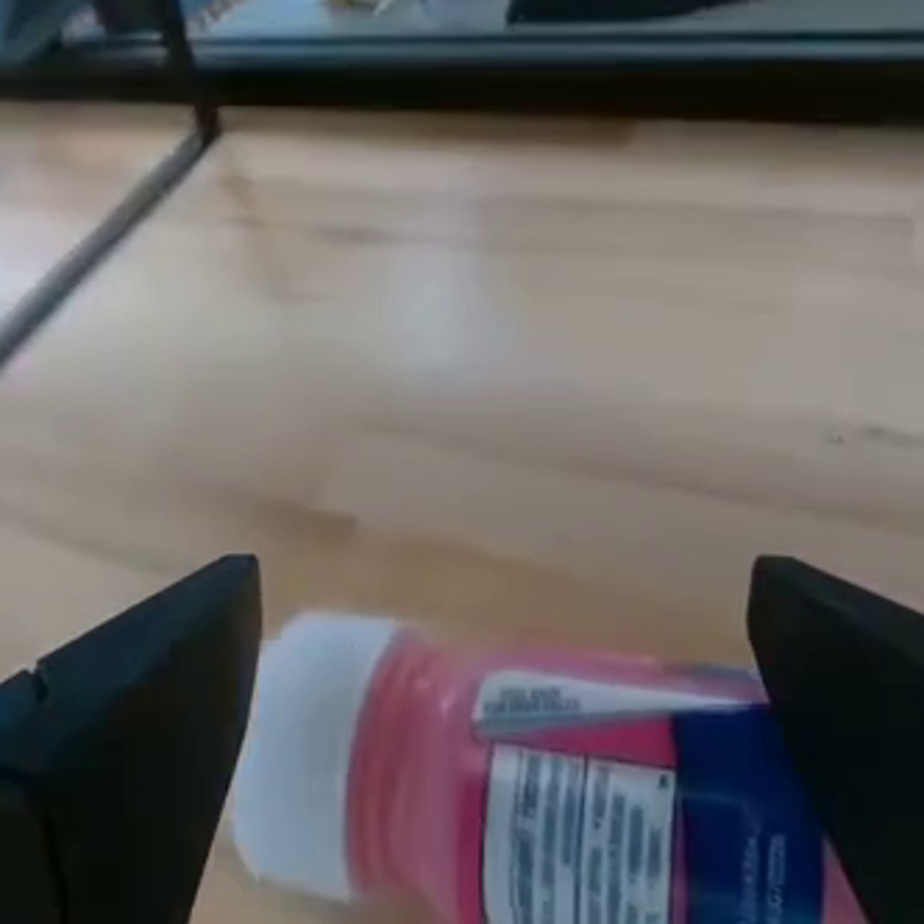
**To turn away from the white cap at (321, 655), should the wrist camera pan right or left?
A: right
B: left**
A

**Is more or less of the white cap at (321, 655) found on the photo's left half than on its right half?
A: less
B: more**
B

